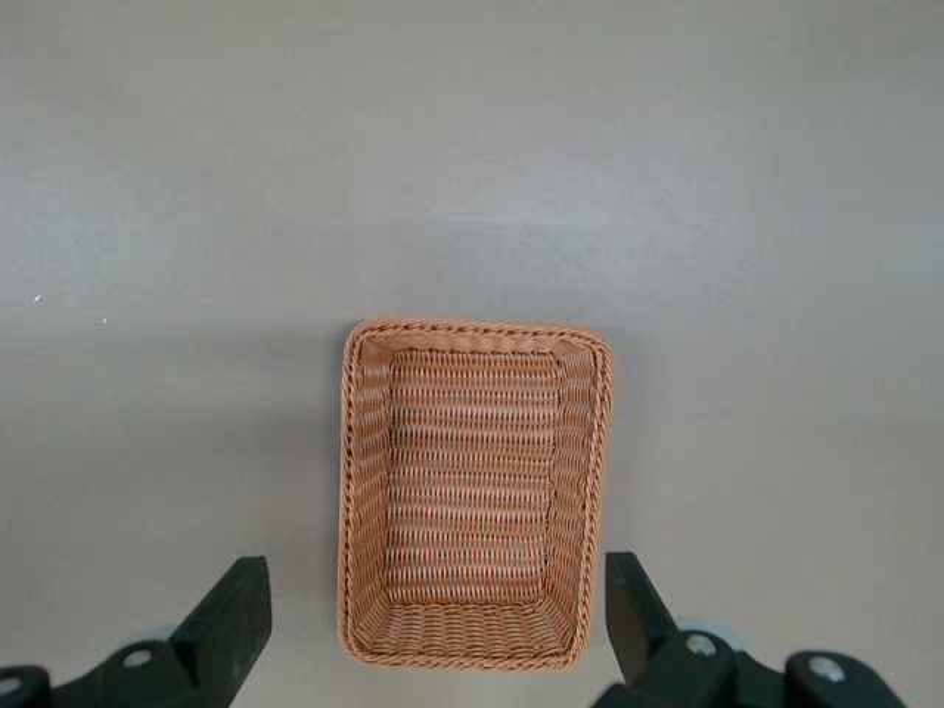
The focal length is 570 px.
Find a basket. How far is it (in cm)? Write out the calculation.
Pixel: (474, 421)
Endpoints: (463, 667), (480, 323)
Apparent span = sqrt((480 - 463)^2 + (667 - 323)^2) = 344 px
Physical span: about 32.7 cm
Depth = focal length * physical span / apparent span = 570 * 32.7 / 344 = 54.2 cm
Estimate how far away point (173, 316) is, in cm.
56.7
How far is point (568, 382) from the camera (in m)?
0.56
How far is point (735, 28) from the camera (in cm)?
53.6
